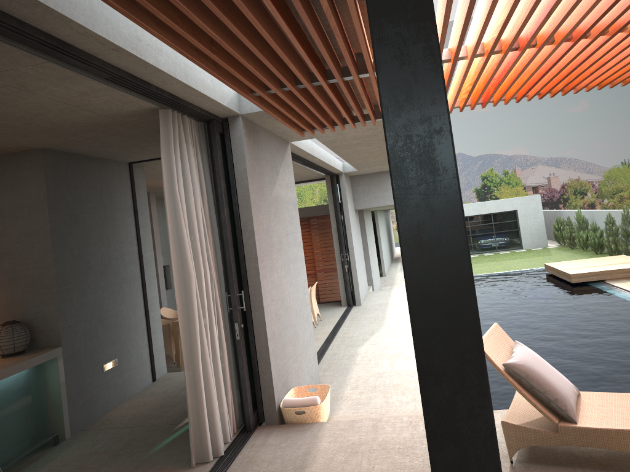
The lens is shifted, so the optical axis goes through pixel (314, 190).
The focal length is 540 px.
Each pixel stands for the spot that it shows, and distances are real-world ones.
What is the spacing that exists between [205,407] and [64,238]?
8.41ft

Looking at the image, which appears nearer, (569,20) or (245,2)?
(245,2)

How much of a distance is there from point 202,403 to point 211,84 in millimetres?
2634

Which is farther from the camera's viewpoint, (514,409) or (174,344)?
(174,344)

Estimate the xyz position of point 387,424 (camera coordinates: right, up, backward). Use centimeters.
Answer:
(63, -206, -476)

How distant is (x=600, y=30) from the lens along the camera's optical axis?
3.37 m

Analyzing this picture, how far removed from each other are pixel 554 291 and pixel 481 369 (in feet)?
39.7

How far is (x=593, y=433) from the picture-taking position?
3524 mm

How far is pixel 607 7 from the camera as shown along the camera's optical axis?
294cm

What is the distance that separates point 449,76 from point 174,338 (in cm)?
699

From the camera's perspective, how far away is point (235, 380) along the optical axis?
16.9ft

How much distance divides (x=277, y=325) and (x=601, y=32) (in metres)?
3.87

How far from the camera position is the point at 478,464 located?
3.19ft

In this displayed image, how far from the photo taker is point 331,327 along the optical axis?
35.4ft

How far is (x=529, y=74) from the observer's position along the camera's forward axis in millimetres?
4363

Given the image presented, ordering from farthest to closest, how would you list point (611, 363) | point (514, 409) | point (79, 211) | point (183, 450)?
point (611, 363) → point (79, 211) → point (183, 450) → point (514, 409)

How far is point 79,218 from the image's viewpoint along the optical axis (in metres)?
6.11

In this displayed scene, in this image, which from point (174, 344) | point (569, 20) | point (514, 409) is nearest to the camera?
point (569, 20)

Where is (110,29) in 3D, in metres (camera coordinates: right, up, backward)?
(-1.13, 0.89, -3.01)

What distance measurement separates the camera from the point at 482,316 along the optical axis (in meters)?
10.2

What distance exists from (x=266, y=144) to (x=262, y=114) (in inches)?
29.6

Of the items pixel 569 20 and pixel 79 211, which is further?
pixel 79 211

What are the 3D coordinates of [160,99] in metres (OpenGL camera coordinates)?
(-1.20, 0.70, -4.21)
